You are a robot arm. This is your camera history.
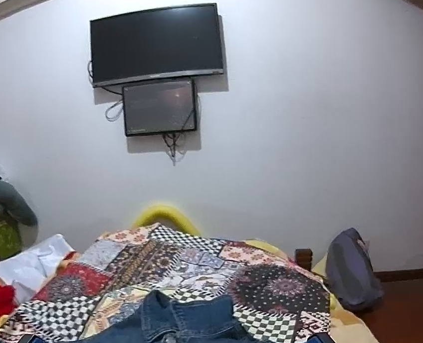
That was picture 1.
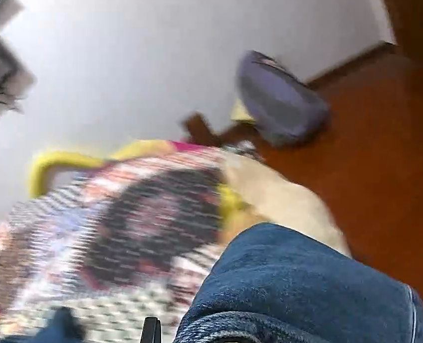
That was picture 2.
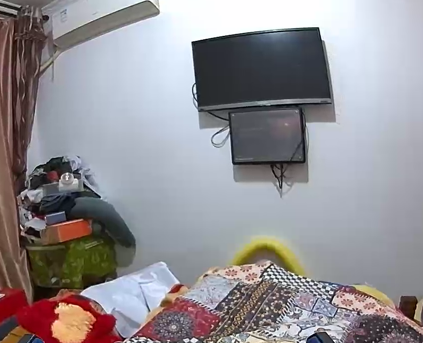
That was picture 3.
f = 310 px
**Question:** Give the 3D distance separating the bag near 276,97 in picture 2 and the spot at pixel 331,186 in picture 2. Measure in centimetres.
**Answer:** 48

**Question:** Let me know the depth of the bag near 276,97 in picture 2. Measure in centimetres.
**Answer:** 137

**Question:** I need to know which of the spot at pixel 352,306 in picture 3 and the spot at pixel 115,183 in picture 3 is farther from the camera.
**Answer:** spot at pixel 115,183 in picture 3

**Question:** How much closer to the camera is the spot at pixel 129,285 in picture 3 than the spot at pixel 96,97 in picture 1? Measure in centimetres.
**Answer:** 61

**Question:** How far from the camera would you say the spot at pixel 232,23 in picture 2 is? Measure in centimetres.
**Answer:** 141

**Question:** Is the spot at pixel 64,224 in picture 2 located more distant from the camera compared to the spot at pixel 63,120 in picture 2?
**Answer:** no

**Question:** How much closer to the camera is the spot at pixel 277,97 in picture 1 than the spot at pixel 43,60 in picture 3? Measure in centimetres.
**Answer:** 46

